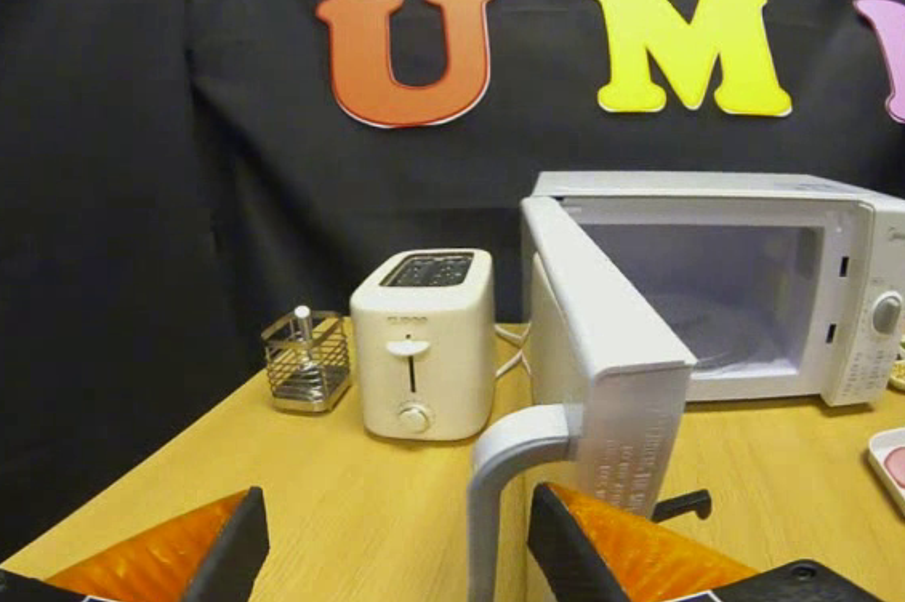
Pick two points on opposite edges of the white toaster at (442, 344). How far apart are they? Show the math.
Real size ≈ 11.9 cm
Opposite edges: (352, 346), (491, 343)
Apparent size = √((491 − 352)² + (346 − 343)²) = 139 px
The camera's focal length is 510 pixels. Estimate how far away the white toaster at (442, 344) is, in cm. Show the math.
Distance = focal length × real size ÷ apparent size = 510 × 11.9 ÷ 139 = 43.7 cm
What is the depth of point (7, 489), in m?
0.554
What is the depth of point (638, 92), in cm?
69.6
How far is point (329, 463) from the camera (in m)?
0.428
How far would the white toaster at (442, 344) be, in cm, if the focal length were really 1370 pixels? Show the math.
Distance = focal length × real size ÷ apparent size = 1370 × 11.9 ÷ 139 = 117.3 cm
